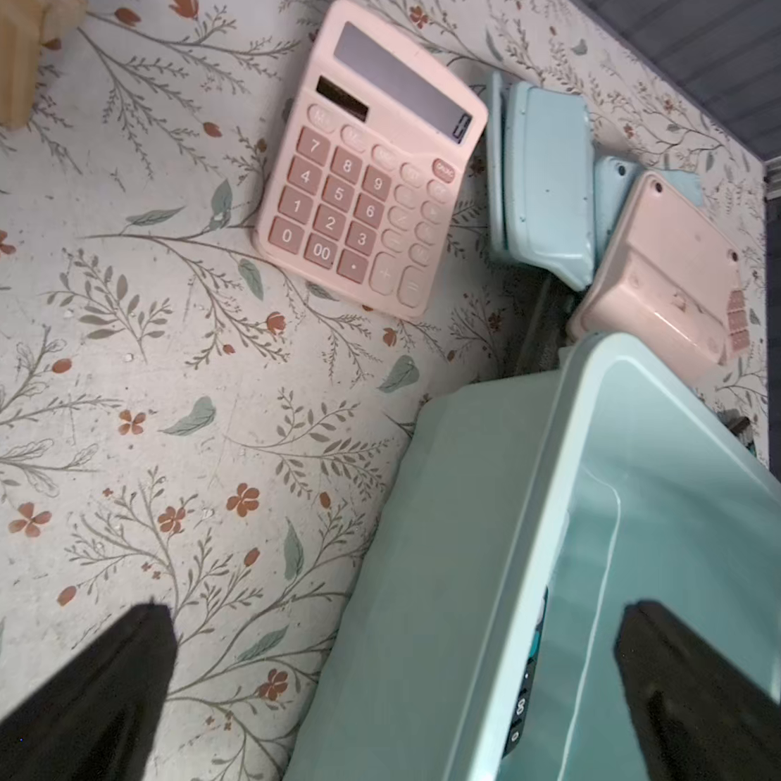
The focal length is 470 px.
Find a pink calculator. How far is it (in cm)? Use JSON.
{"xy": [365, 162], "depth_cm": 28.7}
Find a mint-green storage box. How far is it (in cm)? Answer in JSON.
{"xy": [445, 521], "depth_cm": 23.0}
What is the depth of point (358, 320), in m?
0.302
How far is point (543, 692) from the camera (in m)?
0.331
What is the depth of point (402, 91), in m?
0.291
